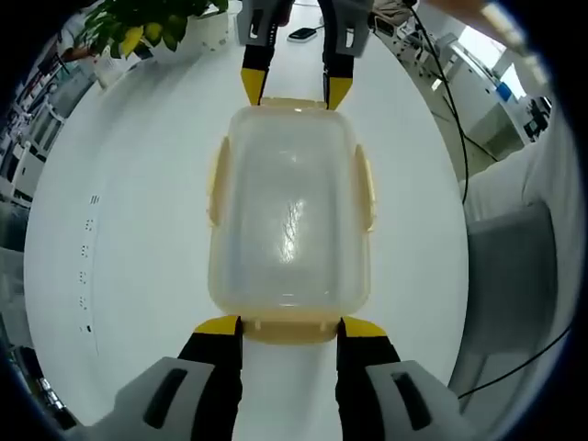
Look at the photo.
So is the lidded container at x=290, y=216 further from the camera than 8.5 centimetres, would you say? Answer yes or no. yes
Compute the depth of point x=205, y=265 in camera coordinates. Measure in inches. 7.3 inches
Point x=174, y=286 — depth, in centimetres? 17.7 centimetres
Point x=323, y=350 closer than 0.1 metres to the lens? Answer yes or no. no
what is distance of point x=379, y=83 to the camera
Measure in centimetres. 28.1 centimetres
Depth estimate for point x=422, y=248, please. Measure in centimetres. 20.4 centimetres
